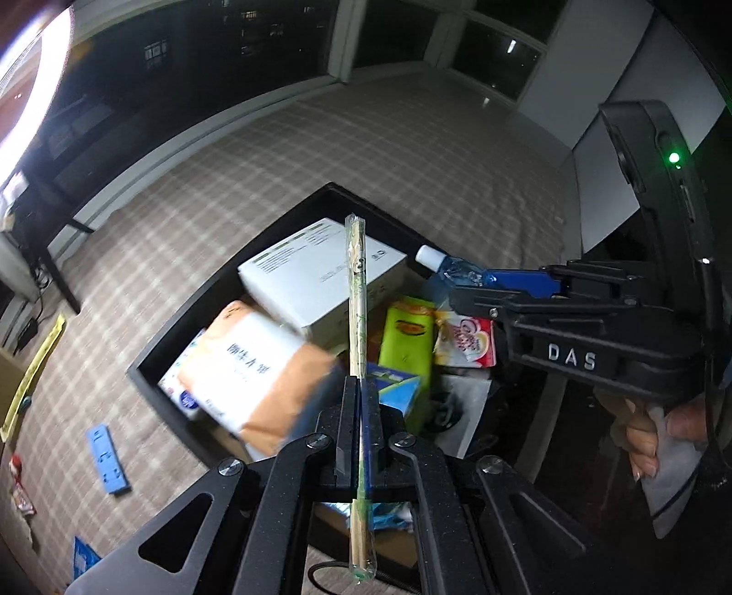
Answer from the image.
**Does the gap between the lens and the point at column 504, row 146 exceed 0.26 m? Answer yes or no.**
yes

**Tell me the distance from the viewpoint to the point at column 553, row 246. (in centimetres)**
approx. 48 cm

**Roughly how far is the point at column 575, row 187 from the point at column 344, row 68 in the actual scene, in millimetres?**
approx. 806 mm

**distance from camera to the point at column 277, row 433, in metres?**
approx. 0.19 m

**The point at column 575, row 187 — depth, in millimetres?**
approx. 666 mm

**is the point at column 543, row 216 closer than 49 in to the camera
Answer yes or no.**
yes

